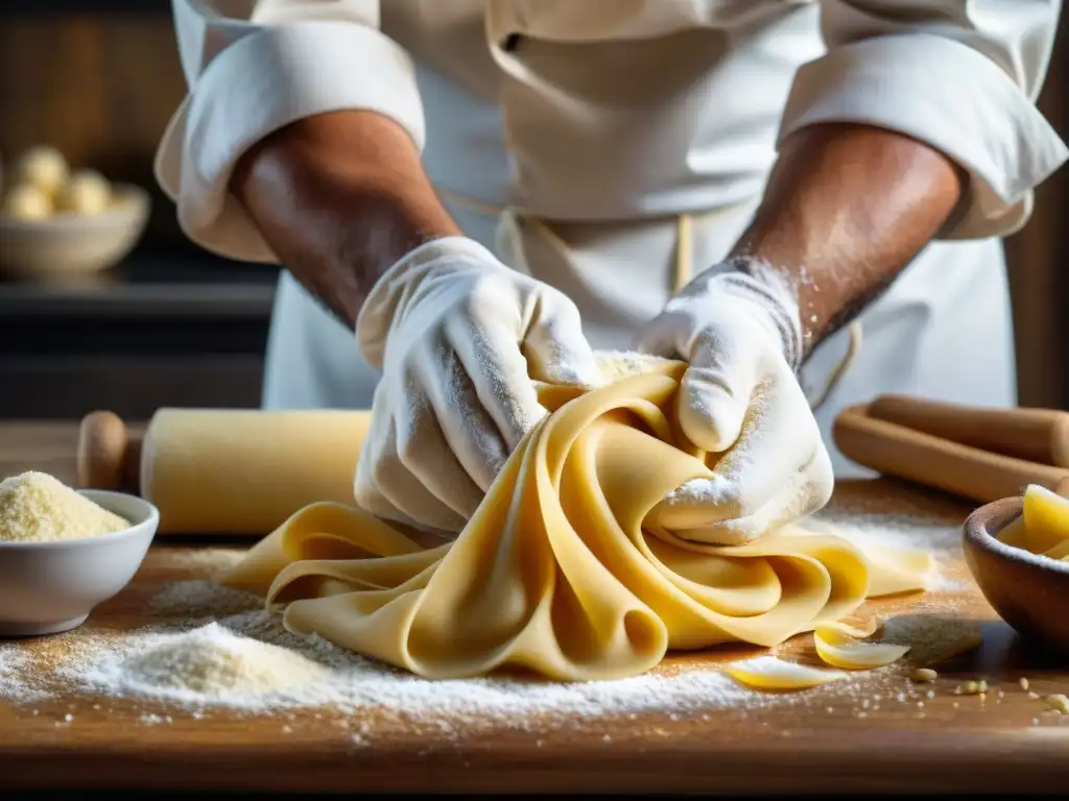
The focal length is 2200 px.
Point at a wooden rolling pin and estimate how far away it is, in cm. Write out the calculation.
Position in the image: (226, 464)
Edges: (78, 464), (356, 460)
Apparent size = sqrt((356 - 78)^2 + (464 - 460)^2) = 278 px
Real size: about 20.5 cm
Depth = focal length * real size / apparent size = 2200 * 20.5 / 278 = 162.2 cm
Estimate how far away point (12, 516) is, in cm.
138.3
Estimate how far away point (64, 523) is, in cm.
139.2
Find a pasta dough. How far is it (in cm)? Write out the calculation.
Position in the image: (568, 559)
Edges: (226, 580), (921, 553)
Apparent size = sqrt((921 - 226)^2 + (580 - 553)^2) = 696 px
Real size: about 43.9 cm
Depth = focal length * real size / apparent size = 2200 * 43.9 / 696 = 138.8 cm
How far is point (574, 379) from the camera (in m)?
1.449
